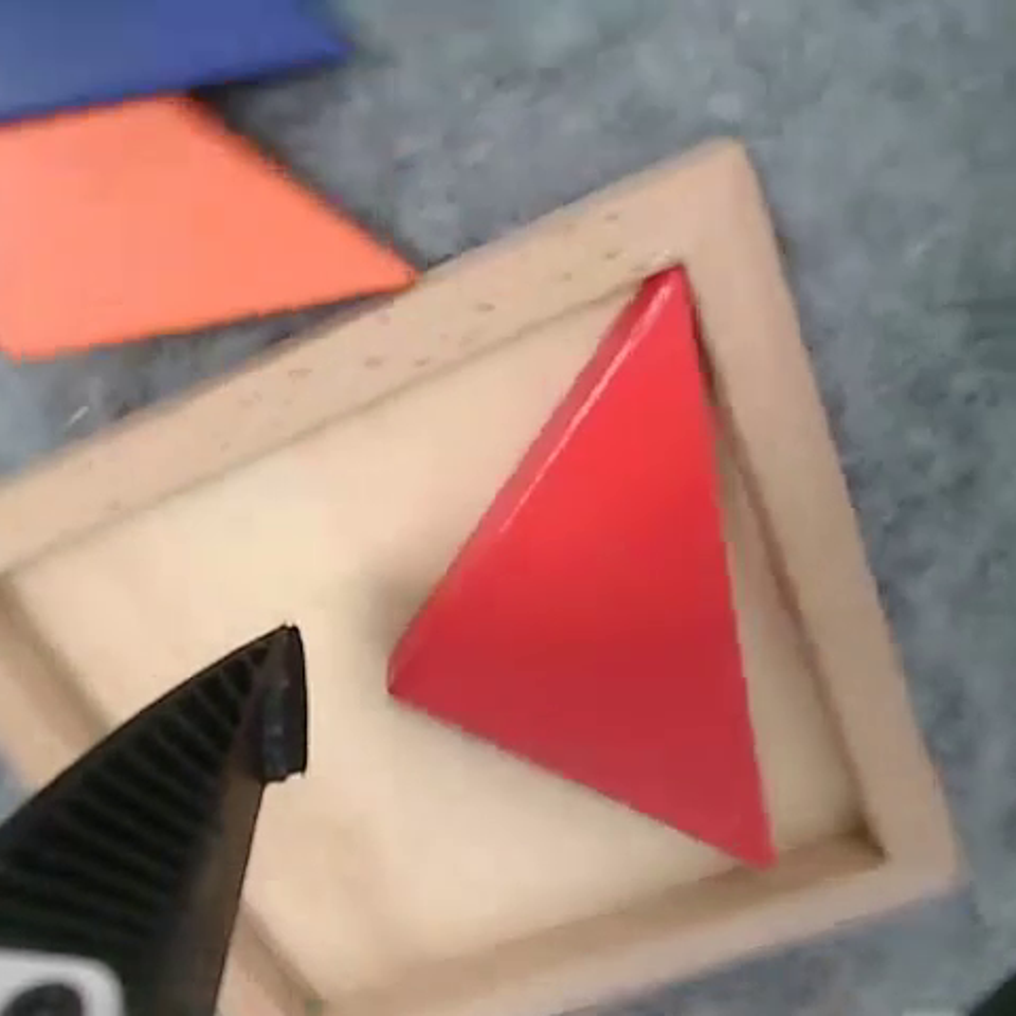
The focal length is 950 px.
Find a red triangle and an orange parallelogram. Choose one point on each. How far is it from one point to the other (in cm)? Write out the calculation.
Red triangle: pixel (604, 593), depth ≈ 13.3 cm
Orange parallelogram: pixel (85, 223), depth ≈ 11.2 cm
Difference in the image plane ≈ 8.0 cm
Depth difference = 13.3 - 11.2 = 2.1 cm
Straight-line distance = sqrt(difference in the image plane^2 + depth difference^2) = sqrt(8.0^2 + 2.1^2) = 8.3 cm
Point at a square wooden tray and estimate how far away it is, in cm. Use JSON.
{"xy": [318, 382], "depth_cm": 12.0}
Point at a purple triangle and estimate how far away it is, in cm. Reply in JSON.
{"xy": [43, 53], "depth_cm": 10.6}
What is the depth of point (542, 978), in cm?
16.6
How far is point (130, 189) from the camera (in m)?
0.111
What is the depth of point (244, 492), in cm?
13.5
